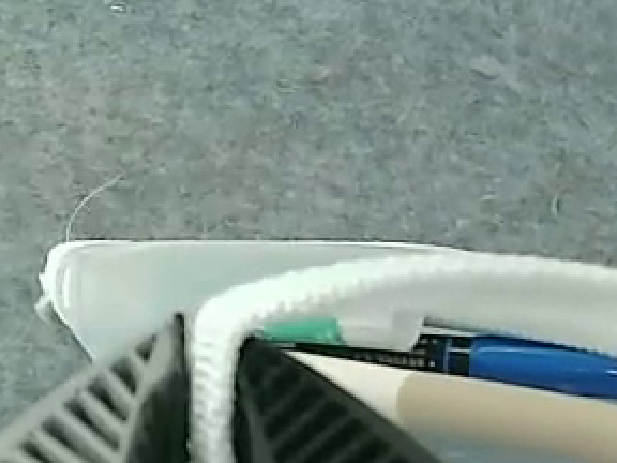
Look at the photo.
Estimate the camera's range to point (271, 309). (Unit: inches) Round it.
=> 6 inches
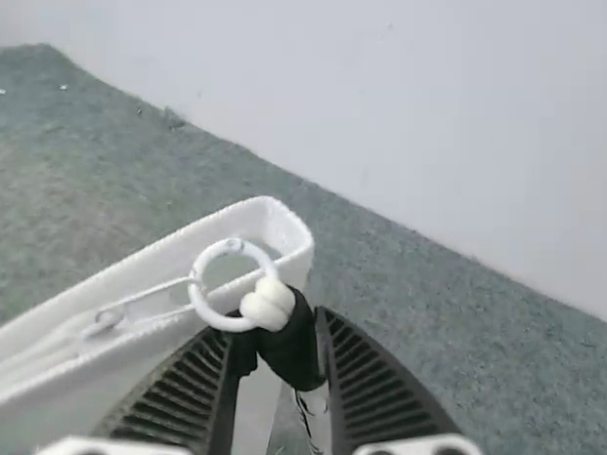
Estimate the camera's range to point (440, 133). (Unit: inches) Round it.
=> 18 inches
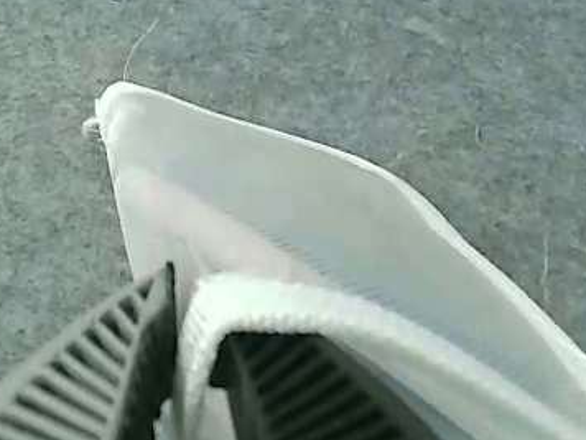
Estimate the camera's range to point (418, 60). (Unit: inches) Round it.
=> 13 inches
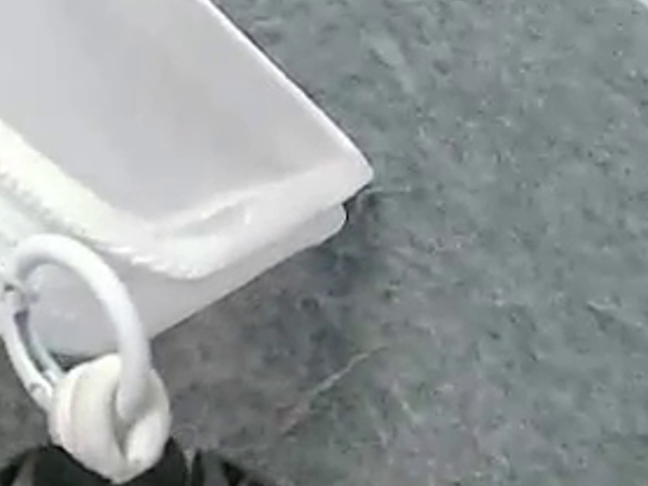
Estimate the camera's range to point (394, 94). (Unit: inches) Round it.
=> 15 inches
